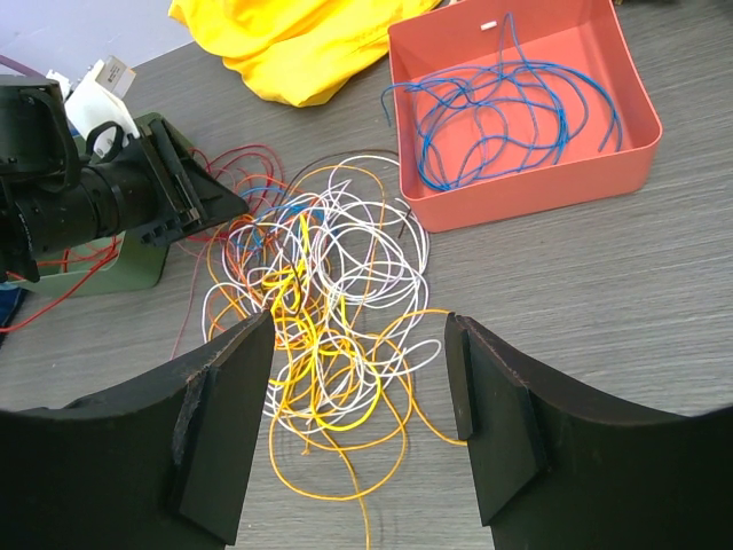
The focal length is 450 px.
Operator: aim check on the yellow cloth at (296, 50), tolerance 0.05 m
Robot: Nope
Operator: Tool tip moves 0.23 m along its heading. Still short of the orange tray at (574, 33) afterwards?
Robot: Yep
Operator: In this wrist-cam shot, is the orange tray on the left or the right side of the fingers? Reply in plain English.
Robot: To line up with the orange tray, the gripper must shift right.
